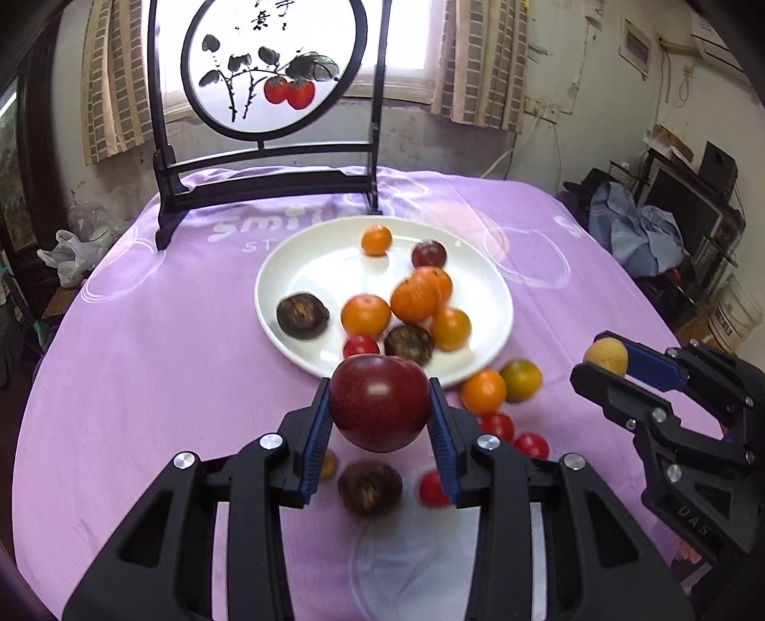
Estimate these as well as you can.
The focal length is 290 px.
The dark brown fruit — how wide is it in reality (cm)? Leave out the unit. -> 4.5
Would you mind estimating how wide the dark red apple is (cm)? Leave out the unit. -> 3.5
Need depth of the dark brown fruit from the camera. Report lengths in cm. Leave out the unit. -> 24.1
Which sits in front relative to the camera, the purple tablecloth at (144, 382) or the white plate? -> purple tablecloth
